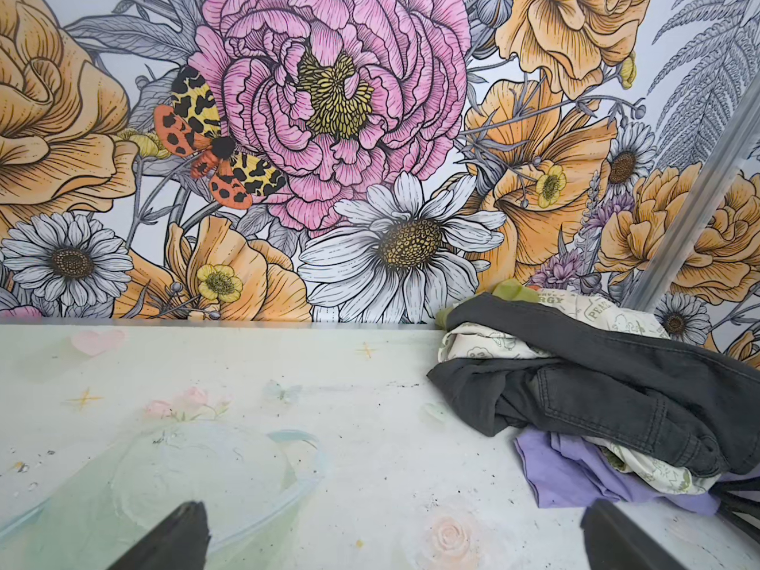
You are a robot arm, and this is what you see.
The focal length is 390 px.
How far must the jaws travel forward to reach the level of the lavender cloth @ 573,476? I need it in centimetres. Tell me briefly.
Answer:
Around 25.9 centimetres forward.
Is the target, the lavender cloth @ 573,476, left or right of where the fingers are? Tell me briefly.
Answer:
Going by the photo, right.
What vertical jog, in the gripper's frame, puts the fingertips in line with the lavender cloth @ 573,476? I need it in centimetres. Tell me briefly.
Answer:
The gripper should go 28.5 centimetres down.
